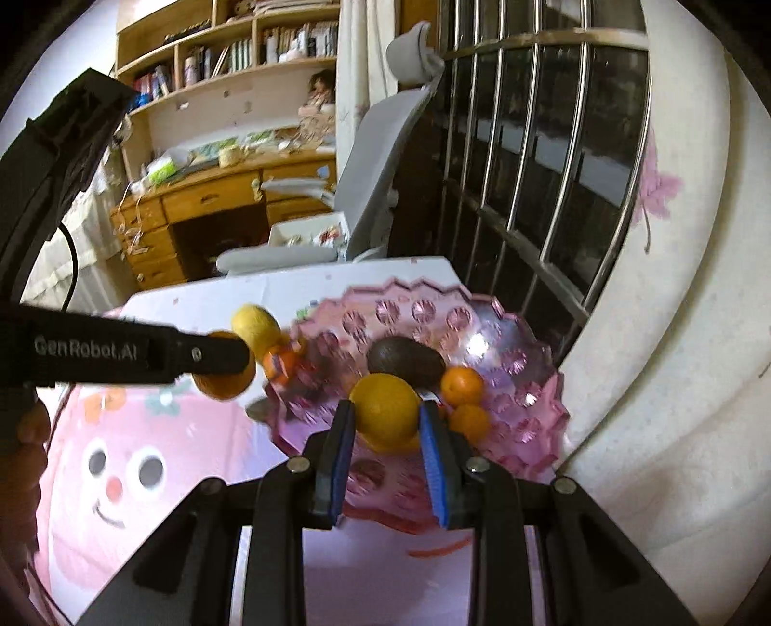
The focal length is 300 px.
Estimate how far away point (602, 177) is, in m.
0.269
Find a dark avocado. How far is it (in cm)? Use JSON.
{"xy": [403, 357], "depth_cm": 29.2}
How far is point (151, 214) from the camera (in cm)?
93.9
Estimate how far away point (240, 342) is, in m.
0.136
